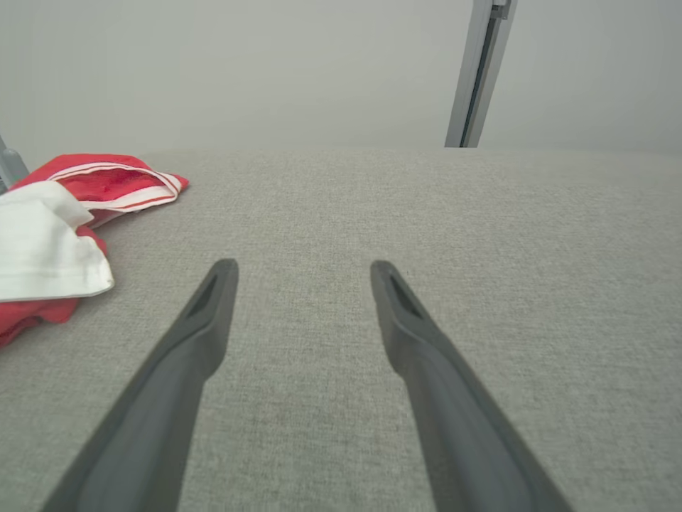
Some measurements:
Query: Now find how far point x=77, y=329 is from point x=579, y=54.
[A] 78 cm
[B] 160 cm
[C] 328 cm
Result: [A] 78 cm
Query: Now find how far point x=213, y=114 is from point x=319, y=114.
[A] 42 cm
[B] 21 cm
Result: [B] 21 cm
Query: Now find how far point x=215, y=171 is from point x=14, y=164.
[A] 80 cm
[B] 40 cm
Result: [A] 80 cm
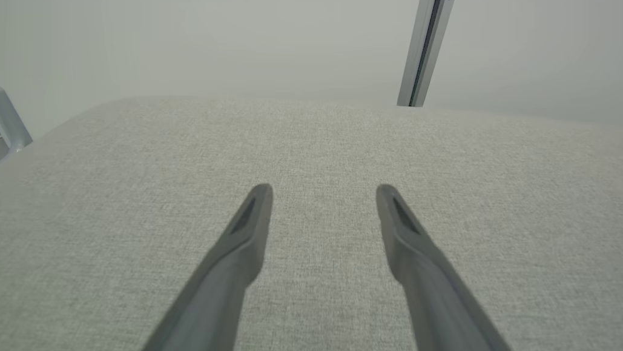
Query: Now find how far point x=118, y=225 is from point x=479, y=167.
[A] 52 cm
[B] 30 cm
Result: [B] 30 cm
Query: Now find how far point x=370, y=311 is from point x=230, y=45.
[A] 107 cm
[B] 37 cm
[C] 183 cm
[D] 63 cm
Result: [D] 63 cm
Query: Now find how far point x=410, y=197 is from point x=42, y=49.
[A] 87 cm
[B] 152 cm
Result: [A] 87 cm
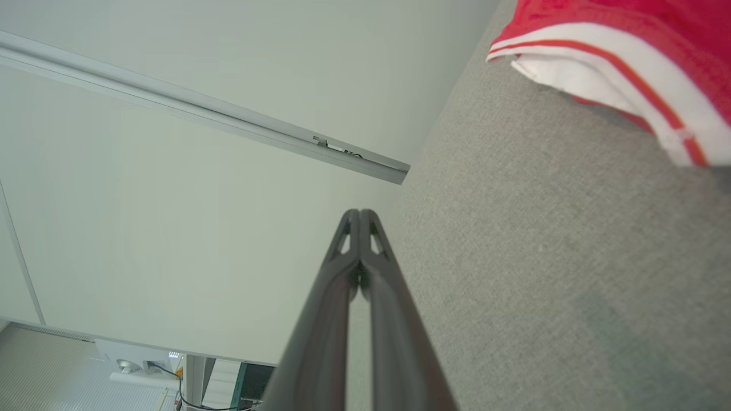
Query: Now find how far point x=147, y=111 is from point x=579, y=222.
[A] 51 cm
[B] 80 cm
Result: [B] 80 cm
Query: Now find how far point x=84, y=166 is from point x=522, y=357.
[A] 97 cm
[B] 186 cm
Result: [A] 97 cm
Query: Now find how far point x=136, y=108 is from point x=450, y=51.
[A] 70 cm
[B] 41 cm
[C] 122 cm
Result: [A] 70 cm
